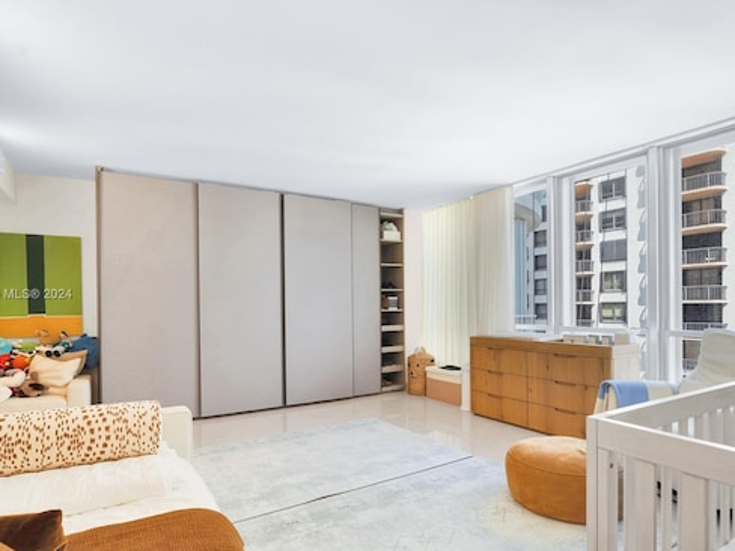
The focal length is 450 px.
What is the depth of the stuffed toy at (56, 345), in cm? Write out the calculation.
Edges: (35, 347), (71, 347)
Real size ~ 32.1 cm
Size in pixels = 71 - 35 = 36 px
Distance from the camera = focal length * real size / size in pixels = 450 * 32.1 / 36 = 401.2 cm
